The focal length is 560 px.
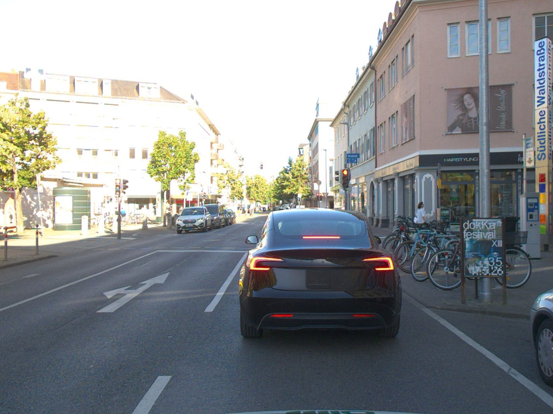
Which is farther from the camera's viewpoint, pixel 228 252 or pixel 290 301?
pixel 228 252

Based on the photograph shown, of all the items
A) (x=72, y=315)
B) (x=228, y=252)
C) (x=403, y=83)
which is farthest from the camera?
(x=403, y=83)

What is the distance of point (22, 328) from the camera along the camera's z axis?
720cm

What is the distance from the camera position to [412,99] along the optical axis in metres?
28.6

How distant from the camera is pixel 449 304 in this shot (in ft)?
27.5

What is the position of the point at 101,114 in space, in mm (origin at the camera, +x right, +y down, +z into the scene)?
(-24936, -12646, 80692)

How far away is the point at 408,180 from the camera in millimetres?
32151

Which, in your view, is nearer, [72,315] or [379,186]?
[72,315]

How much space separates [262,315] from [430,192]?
22.4 meters

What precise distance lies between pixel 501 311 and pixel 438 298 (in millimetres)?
1228

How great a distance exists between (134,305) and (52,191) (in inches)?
1473

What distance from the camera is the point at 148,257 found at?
56.2 ft

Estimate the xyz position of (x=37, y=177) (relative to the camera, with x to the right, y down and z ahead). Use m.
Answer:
(-14.48, -1.70, 34.52)

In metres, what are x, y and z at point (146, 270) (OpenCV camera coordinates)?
(-3.13, 1.47, 13.66)

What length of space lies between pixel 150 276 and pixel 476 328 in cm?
767

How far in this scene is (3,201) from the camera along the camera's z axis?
38.9 metres

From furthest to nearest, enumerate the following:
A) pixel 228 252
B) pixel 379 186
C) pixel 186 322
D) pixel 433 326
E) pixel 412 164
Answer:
pixel 379 186 > pixel 412 164 > pixel 228 252 > pixel 186 322 > pixel 433 326

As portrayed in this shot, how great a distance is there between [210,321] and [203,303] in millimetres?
1315

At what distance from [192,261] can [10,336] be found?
28.4 feet

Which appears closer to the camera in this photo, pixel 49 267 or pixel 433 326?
pixel 433 326

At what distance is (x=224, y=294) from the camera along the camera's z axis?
954 centimetres

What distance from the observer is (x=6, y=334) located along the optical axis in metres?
6.89

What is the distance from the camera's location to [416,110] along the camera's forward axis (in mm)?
27961
